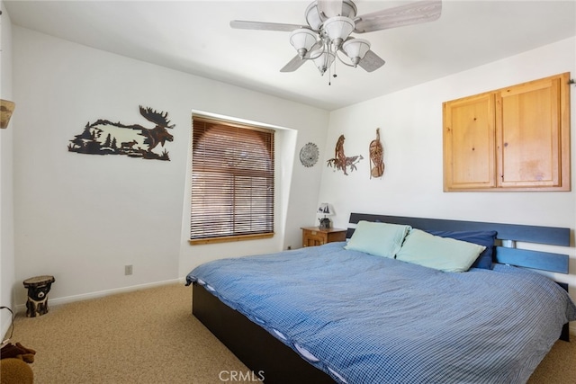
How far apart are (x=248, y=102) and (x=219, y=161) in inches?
37.0

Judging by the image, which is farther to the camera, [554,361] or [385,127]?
[385,127]

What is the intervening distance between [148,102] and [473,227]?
384 centimetres

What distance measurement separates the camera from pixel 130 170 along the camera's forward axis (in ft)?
10.4

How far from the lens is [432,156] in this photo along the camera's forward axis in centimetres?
346

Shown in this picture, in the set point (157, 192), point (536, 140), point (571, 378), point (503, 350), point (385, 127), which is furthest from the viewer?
point (385, 127)

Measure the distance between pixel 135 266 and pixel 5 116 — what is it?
210 cm

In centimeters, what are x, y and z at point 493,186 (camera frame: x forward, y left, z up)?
(294, -214, 6)

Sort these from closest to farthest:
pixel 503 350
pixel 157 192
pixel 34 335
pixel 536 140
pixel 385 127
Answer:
pixel 503 350, pixel 34 335, pixel 536 140, pixel 157 192, pixel 385 127

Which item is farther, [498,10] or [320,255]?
[320,255]

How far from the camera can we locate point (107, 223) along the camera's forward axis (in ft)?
10.1

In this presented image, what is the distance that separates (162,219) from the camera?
11.3 feet

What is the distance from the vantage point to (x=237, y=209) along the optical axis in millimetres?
4332

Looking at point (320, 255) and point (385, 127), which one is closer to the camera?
point (320, 255)

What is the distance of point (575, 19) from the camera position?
226cm

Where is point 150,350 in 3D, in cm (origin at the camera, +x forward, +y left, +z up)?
(210, 102, -118)

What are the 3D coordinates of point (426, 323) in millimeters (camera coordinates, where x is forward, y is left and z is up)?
(1493, -730, -695)

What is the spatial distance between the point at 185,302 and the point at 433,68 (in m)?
3.72

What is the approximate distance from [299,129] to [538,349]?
365 centimetres

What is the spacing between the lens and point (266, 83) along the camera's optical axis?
11.9 feet

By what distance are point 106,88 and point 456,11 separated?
10.9 ft

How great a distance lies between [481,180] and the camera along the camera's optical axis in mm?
3033

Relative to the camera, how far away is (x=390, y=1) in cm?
203
